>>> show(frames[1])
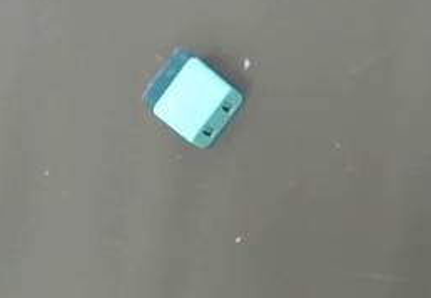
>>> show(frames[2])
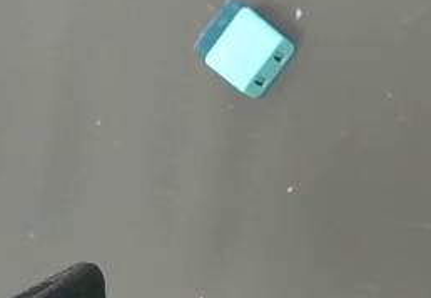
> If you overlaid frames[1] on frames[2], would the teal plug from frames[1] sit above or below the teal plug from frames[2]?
below
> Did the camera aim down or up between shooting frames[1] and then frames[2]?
down
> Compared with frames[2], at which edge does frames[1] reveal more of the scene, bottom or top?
top
